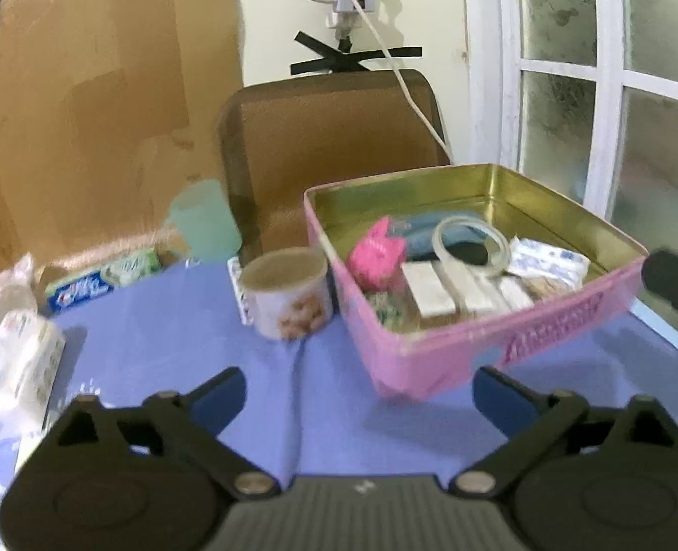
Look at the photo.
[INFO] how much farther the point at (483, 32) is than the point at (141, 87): 9.7 cm
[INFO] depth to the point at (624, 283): 27.5 cm
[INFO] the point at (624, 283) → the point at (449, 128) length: 47.7 cm
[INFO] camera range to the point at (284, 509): 5.3 cm
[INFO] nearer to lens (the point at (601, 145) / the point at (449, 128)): The point at (601, 145)
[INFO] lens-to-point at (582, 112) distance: 44.9 cm
